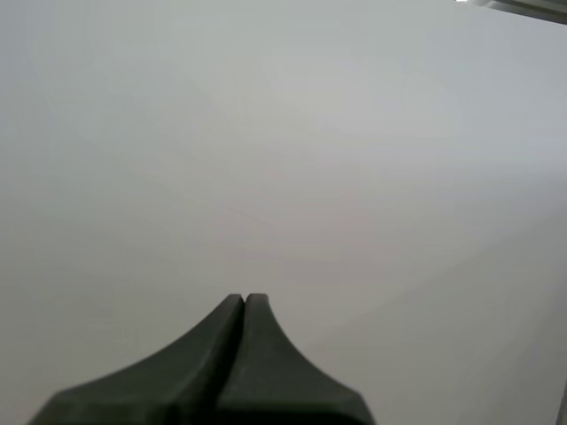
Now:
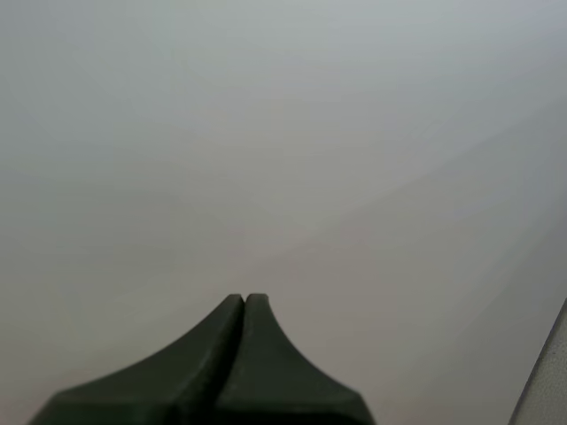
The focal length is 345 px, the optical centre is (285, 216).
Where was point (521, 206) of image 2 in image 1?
[498, 325]
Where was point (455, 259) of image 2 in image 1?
[440, 378]
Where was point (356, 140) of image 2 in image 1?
[340, 260]
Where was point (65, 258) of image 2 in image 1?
[44, 369]
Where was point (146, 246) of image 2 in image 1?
[131, 357]
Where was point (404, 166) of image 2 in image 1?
[385, 284]
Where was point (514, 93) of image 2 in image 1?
[477, 223]
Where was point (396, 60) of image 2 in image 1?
[374, 193]
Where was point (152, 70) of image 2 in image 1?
[159, 194]
